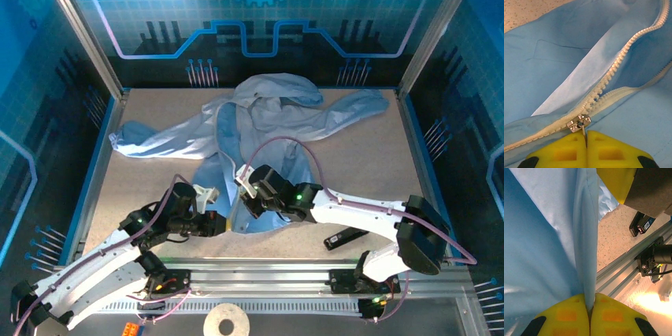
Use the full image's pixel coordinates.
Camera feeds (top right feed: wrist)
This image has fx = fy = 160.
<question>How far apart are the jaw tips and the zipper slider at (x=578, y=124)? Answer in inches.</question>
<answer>I'd put it at 0.4 in.</answer>
